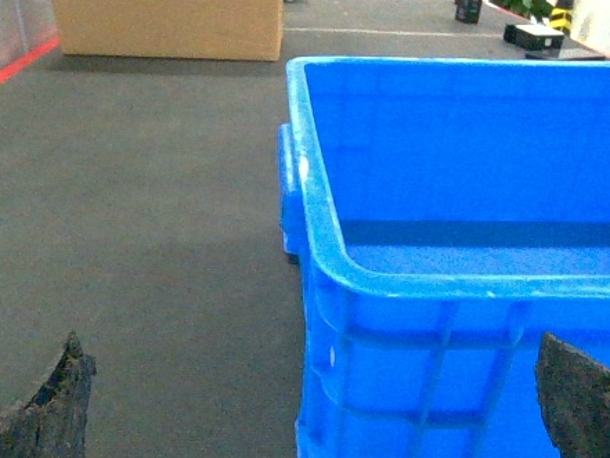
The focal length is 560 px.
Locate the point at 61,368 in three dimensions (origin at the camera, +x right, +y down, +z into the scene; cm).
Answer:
(-4.0, 2.3, 9.0)

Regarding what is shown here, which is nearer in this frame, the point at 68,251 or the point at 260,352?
the point at 260,352

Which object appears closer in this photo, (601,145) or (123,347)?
(123,347)

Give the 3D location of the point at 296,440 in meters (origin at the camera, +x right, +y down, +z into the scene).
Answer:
(-0.005, 0.131, 0.343)

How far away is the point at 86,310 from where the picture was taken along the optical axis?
0.440m

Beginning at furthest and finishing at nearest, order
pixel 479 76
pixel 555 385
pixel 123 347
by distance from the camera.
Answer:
pixel 479 76 > pixel 123 347 > pixel 555 385

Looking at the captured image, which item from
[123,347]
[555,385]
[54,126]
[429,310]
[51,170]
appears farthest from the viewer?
[54,126]

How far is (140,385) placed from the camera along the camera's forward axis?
375 mm

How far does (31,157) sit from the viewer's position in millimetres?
706

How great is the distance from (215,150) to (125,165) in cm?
12.1

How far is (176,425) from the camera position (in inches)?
13.69

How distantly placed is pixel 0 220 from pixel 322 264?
0.473 m

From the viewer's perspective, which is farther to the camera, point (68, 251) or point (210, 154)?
point (210, 154)

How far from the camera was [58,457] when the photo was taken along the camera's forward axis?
3.22 inches

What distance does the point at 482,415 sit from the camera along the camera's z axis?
251mm

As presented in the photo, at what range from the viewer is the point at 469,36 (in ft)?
4.854

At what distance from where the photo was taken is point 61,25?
3.637 feet

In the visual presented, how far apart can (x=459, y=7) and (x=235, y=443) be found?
160.7 cm

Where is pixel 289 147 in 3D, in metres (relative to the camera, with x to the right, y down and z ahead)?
(-0.010, -0.053, 0.362)

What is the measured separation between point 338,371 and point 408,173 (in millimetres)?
322

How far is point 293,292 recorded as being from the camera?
0.472 meters

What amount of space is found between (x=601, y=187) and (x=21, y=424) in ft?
1.893

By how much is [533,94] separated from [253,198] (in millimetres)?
296
